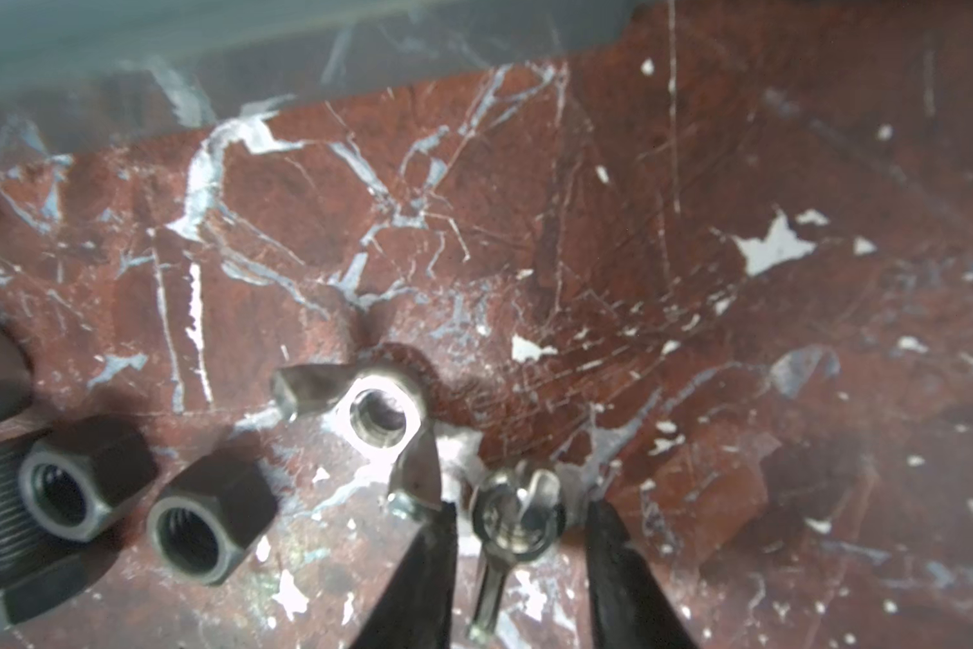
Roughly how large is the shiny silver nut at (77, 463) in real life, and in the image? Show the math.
Real size: about 2.6 cm
Edges: (53, 431), (120, 518)
Size in pixels = sqrt((120 - 53)^2 + (518 - 431)^2) = 110 px
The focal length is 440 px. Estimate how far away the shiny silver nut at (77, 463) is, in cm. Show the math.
Depth = focal length * real size / size in pixels = 440 * 2.6 / 110 = 10.4 cm
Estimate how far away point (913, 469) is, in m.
0.083
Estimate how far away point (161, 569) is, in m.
0.124
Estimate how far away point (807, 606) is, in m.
0.092
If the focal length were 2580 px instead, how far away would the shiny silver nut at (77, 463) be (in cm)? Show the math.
Depth = focal length * real size / size in pixels = 2580 * 2.6 / 110 = 61.0 cm
